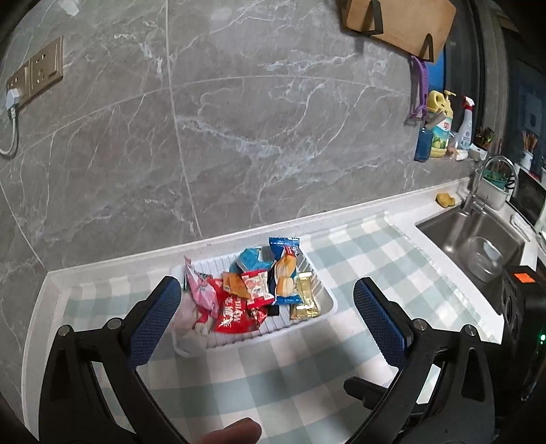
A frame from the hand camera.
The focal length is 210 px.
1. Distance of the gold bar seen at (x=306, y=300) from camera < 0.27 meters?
No
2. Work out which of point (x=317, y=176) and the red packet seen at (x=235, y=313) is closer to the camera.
The red packet seen at (x=235, y=313)
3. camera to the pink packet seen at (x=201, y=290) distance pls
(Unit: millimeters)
About 352 millimeters
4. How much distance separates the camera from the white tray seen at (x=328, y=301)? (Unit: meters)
About 0.381 meters
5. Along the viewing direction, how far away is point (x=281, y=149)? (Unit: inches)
About 16.5 inches
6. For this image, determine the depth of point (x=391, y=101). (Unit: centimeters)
About 42.9 centimeters
